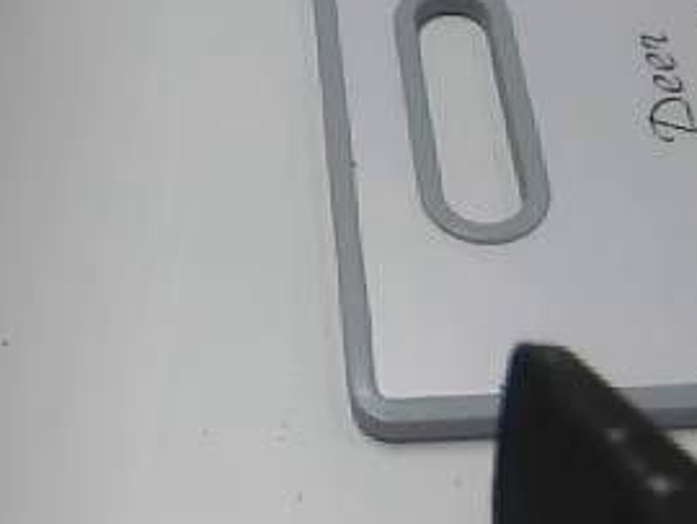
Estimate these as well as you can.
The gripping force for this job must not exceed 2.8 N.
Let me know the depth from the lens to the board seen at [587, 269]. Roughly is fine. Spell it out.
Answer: thirty-nine centimetres
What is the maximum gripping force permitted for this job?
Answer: The maximum permitted gripping force is 2.8 N.
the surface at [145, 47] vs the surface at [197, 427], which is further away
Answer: the surface at [145, 47]
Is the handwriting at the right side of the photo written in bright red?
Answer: No, the handwriting is black.
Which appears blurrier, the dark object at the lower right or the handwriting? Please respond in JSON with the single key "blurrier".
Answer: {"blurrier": "dark object at the lower right"}
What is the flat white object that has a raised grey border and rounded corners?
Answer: It is a board, seen only in part.
